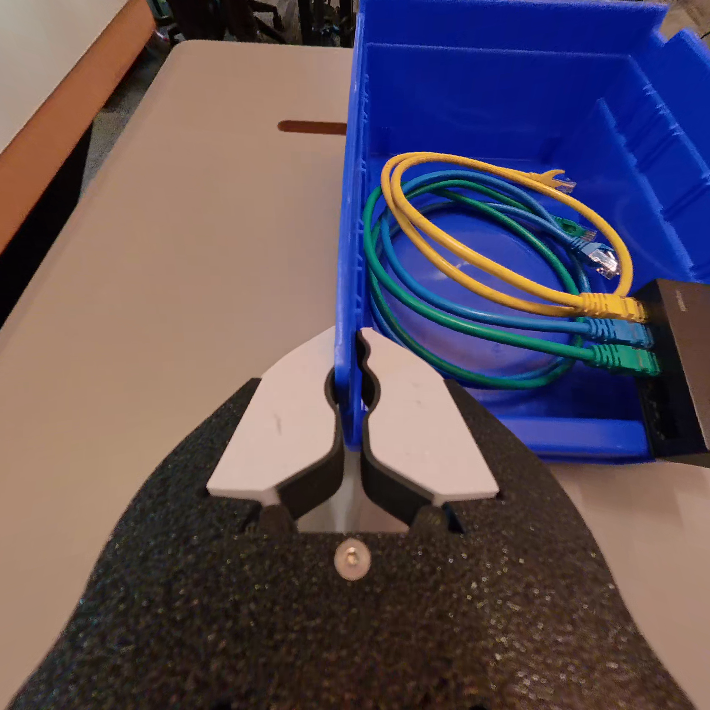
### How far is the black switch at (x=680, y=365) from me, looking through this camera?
Depth: 12.9 centimetres.

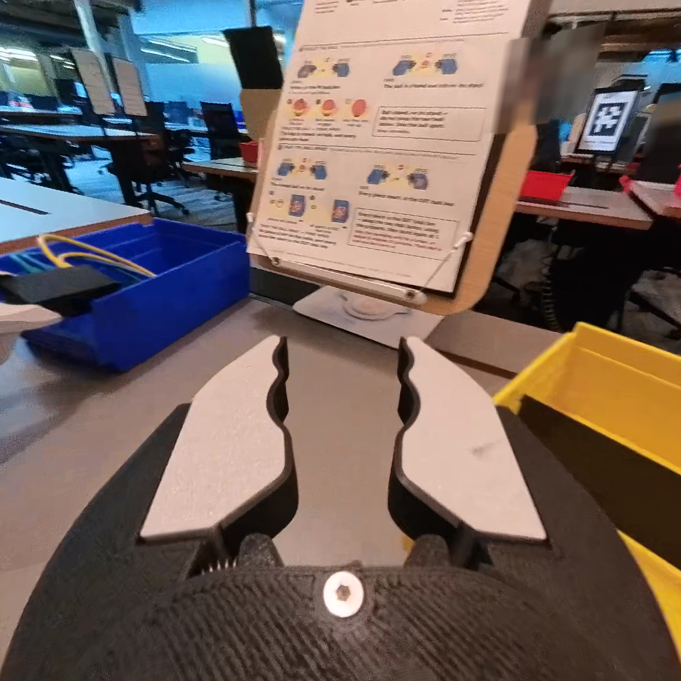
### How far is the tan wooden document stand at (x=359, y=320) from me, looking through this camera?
Depth: 54.6 centimetres.

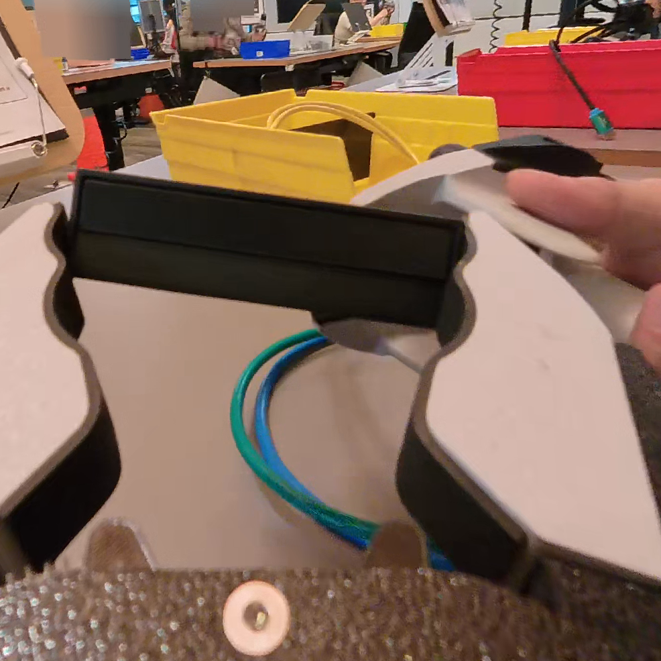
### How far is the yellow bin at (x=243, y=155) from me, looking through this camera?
Depth: 45.8 centimetres.

